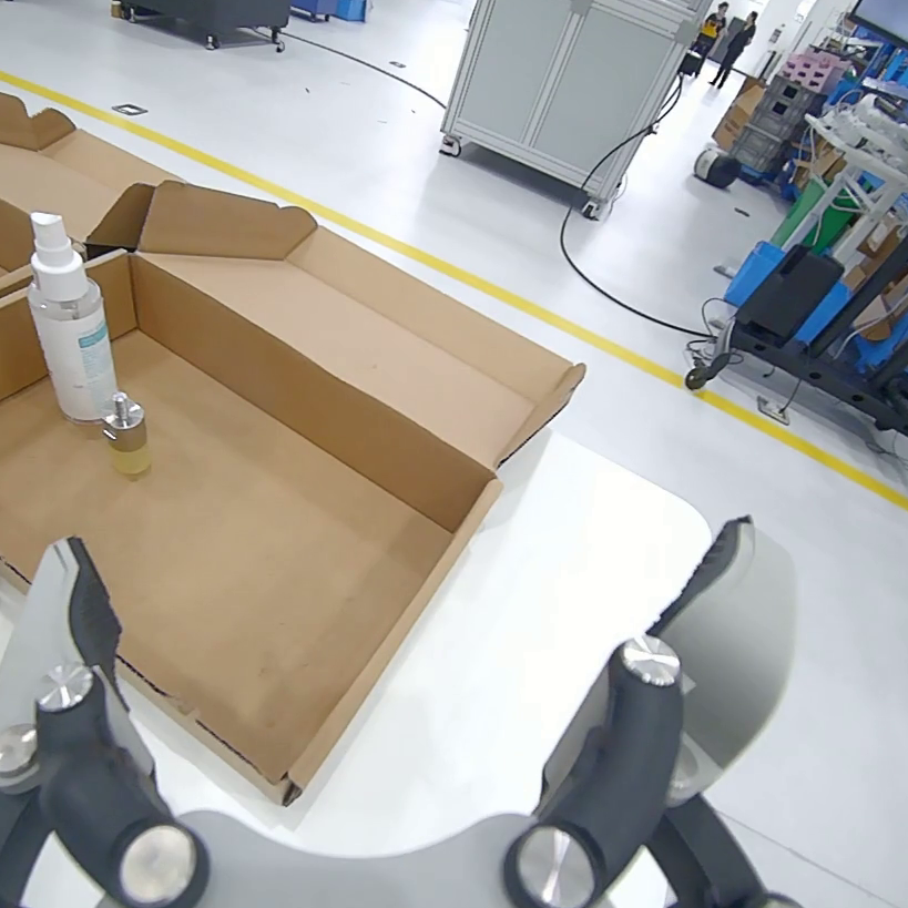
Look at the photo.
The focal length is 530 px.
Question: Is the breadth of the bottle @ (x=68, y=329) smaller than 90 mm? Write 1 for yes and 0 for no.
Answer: 1

